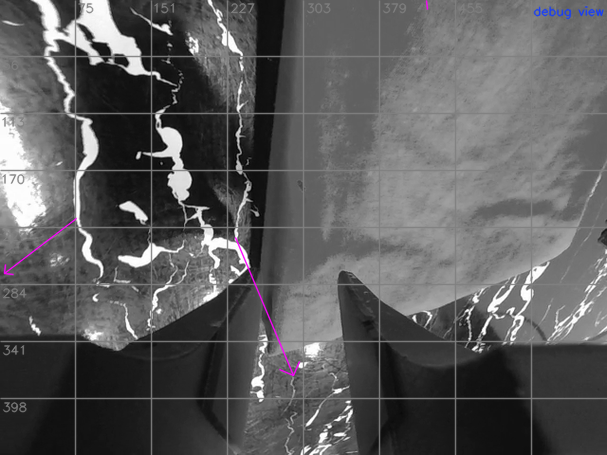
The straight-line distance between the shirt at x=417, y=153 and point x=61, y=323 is 16.4cm.
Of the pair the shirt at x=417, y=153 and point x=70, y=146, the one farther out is the shirt at x=417, y=153.
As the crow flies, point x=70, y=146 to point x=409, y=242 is 14.6cm.
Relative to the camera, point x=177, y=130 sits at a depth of 12.8cm.
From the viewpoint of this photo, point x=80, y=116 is 11.3cm away.
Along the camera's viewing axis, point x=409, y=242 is 18.3cm out.
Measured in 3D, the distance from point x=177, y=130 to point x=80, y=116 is 2.9cm.
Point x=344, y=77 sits 12.9cm from the camera.
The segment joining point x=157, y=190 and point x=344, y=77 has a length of 7.9cm.
